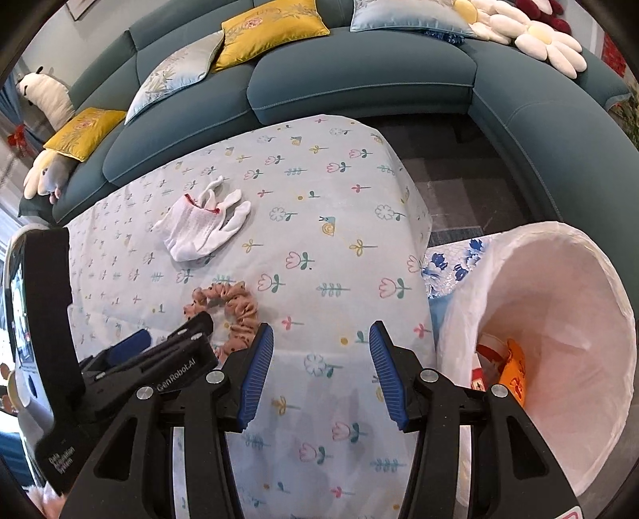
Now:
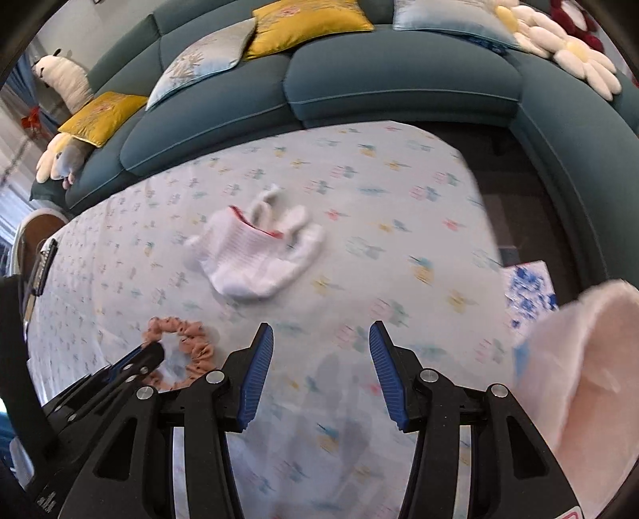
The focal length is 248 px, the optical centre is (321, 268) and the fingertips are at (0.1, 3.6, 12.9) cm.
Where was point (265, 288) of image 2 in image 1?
[206, 251]
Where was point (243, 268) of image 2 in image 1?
[192, 239]
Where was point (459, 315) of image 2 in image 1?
[359, 257]
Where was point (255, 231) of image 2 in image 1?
[200, 210]
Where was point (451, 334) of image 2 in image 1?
[351, 273]
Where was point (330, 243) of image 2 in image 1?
[258, 214]
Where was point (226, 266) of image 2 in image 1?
[180, 240]
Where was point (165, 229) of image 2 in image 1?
[139, 222]
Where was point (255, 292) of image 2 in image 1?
[198, 254]
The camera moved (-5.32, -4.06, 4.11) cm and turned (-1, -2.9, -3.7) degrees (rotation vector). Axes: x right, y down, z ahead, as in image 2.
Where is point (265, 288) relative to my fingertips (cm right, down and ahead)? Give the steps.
Same point in image 1: (206, 251)
Lens distortion: small
Without the rotation = (206, 251) rotated by (1, 2.9, 3.7) degrees = (222, 240)
Disparity in y = 240 - 288 = -48 px
Pixels from centre = 240 - 268 = -28 px
Depth = (focal length × move down - pixels from centre × move ahead) / disparity = (248 × (-4.06) - (-28) × 4.11) / (-48) = (-1006.88 - (-115.08)) / (-48) = -891.8 / (-48) = 18.6 cm
Right of the camera = (x - centre x) × depth / focal length = (265 - 321) × 18.6 / 248 = -4.2 cm
Down from the camera = (y - centre y) × depth / focal length = (288 - 268) × 18.6 / 248 = 1.5 cm
From the fingertips = (right, down, depth) - fingertips = (-4.2, 1.5, 18.6) - (0.1, 3.6, 12.9) = (-4.3, -2.1, 5.7) cm
Between the fingers? no
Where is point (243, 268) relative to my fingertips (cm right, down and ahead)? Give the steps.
Same point in image 1: (192, 239)
Lens distortion: too large to triangulate
Estimated depth ≈ 19.0 cm
Right of the camera = (x - centre x) × depth / focal length = (243 - 321) × 19.0 / 248 = -6.0 cm
Down from the camera = (y - centre y) × depth / focal length = (268 - 268) × 19.0 / 248 = 0.0 cm
From the fingertips = (right, down, depth) - fingertips = (-6.0, 0.0, 19.0) - (0.1, 3.6, 12.9) = (-6.1, -3.6, 6.1) cm
Between the fingers? no
